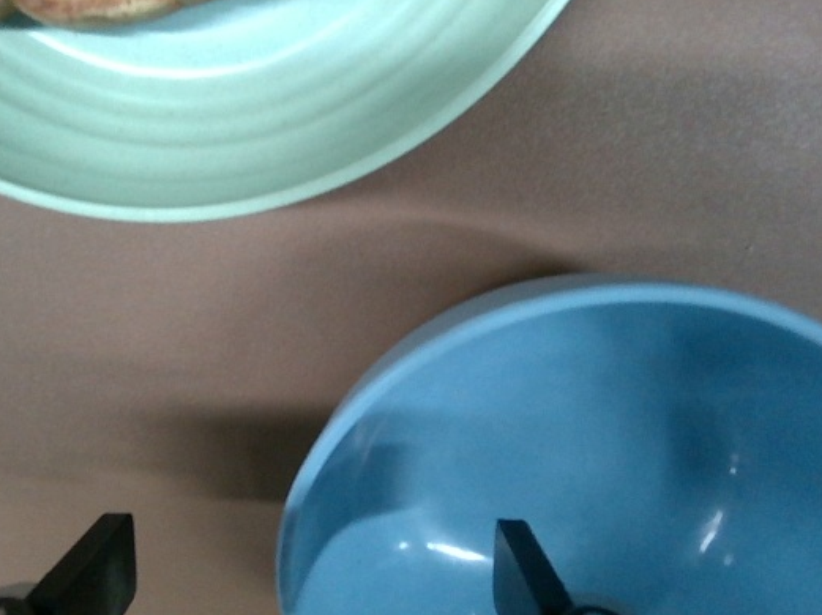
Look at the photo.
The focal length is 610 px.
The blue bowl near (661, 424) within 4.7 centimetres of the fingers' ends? No.
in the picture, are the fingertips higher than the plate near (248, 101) No.
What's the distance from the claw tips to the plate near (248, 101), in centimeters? 11.6 centimetres.
